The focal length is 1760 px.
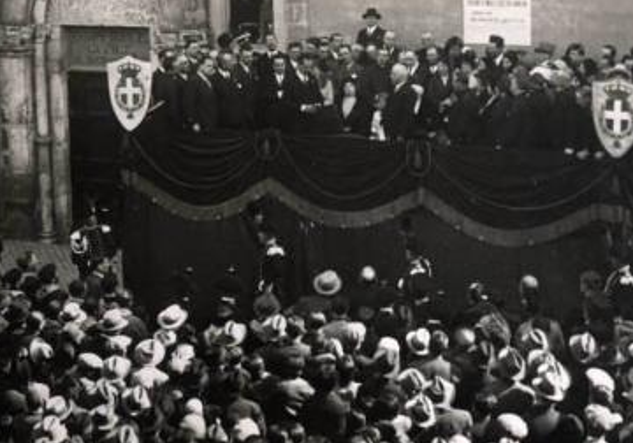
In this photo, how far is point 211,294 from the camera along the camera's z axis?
1530 centimetres

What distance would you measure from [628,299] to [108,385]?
414 centimetres

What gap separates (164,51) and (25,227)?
205 centimetres

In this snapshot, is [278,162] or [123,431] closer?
[123,431]

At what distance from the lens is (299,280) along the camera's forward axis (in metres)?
15.2

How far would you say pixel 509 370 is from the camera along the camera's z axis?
43.2 ft

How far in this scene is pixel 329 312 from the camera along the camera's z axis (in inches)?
569

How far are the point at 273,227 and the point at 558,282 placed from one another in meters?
2.56

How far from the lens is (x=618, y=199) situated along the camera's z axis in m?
14.1

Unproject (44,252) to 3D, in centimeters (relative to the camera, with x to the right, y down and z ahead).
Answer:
(-246, 28, 1590)

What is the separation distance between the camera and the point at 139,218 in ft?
51.6

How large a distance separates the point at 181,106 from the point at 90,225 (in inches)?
53.5

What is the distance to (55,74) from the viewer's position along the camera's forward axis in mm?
16068

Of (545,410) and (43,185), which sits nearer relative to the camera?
(545,410)

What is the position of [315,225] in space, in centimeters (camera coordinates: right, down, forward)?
(-1, 4, 1518)

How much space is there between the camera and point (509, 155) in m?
14.6

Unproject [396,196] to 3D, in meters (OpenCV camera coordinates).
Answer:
(0.68, -0.22, 15.01)

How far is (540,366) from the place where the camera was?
1314cm

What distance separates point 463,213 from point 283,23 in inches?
90.8

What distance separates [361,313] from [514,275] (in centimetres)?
130
